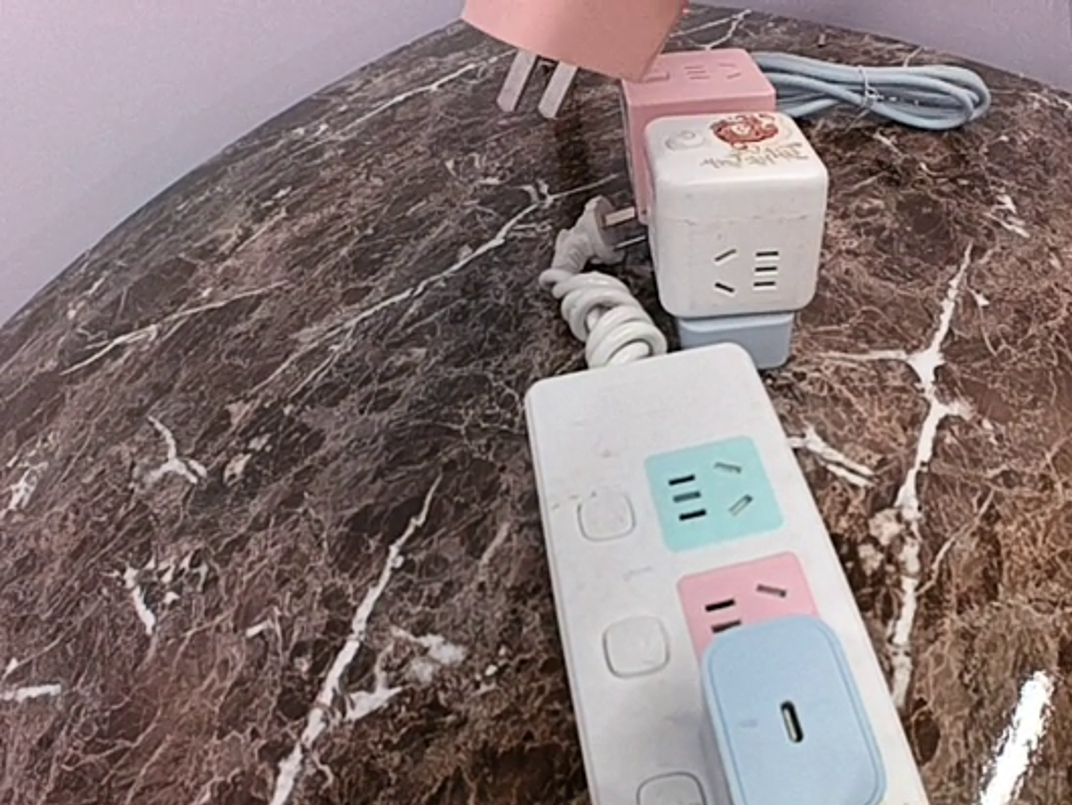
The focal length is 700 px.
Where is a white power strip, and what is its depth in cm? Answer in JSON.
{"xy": [677, 505], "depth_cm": 19.8}
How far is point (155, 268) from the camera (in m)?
0.380
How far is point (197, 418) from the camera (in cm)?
28.5
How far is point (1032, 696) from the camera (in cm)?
18.1
